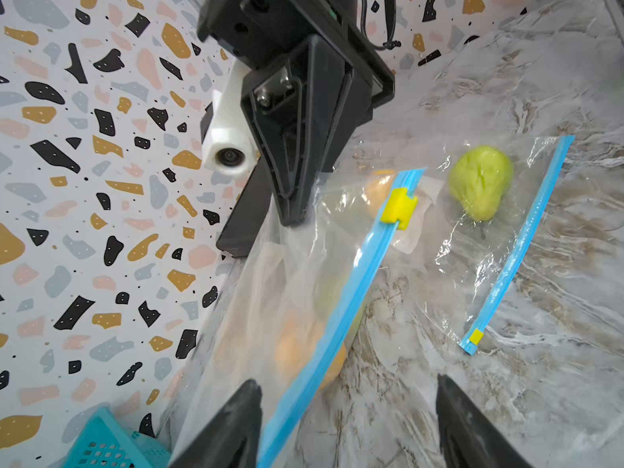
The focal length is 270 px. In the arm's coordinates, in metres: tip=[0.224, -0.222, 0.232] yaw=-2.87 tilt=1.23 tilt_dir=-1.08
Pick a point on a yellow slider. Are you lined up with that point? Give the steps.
Yellow slider: pixel (400, 208)
Where the gripper would land if lowered vertically: (482, 442)
Offset right in the picture ≈ 0.035 m, ignoring height (the point only appears left of the landing spot because of the viewpoint)
Offset up in the picture ≈ 0.055 m
Picture right, in the arm's axes = (cos(yaw), sin(yaw)) = (cos(-2.87), sin(-2.87)) = (-0.963, -0.268)
Picture up, in the arm's axes = (-sin(yaw), cos(yaw)) = (0.268, -0.963)
Move = offset right * picture right + offset up * picture up = 0.035 * (-0.963, -0.268) + 0.055 * (0.268, -0.963) = (-0.019, -0.062) m
Goal = tip + move = (0.224, -0.222) + (-0.019, -0.062) = (0.205, -0.284) m
Distance to move = sqrt((-0.019)^2 + (-0.062)^2) = 0.065 m
Lined up (within 0.02 m)? 0.065 >= 0.02, so no
